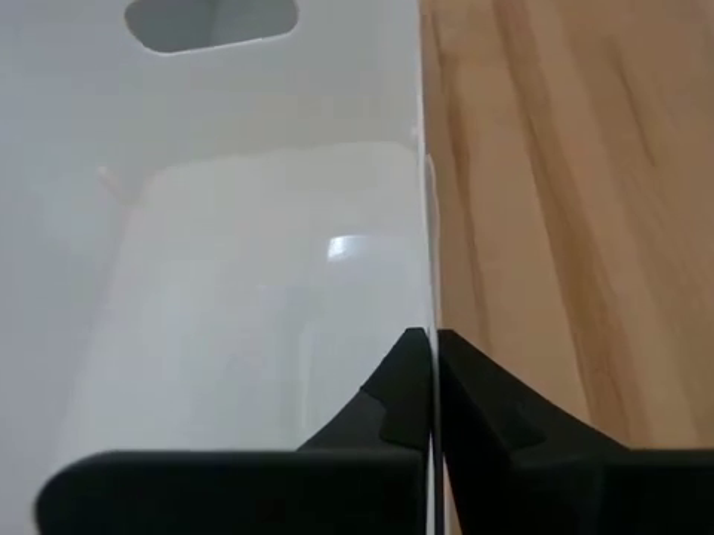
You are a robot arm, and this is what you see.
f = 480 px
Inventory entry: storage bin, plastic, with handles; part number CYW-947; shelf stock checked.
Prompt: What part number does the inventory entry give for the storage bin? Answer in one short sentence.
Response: The part number is CYW-947.

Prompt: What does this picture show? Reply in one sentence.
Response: A black gripper is closed on the rim of a white plastic bin with a cut-out handle, which sits on a wood-grain surface.

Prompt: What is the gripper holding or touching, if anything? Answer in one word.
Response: Bin

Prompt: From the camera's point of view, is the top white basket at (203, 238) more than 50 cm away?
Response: No.

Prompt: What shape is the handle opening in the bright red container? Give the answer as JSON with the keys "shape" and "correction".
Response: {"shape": "rounded oblong", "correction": "The container is white, not bright red."}

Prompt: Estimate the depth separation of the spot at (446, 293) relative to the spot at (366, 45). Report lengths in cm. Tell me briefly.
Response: 5.7 cm more distance.

